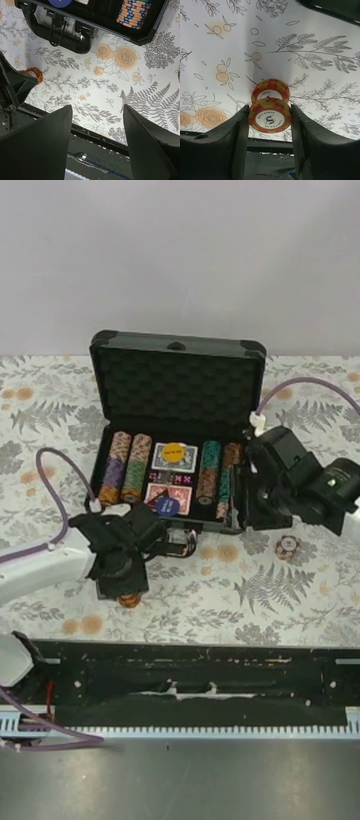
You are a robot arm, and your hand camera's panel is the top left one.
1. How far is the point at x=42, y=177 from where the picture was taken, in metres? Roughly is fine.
Close to 0.08 metres.
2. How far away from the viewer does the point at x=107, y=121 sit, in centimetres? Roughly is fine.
34 centimetres or so.
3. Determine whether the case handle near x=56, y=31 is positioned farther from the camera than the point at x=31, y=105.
No.
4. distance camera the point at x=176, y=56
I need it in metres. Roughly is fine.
Somewhere near 0.25 metres.
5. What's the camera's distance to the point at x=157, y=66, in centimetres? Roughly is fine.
I'd say 27 centimetres.
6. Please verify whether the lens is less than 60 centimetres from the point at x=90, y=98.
Yes.
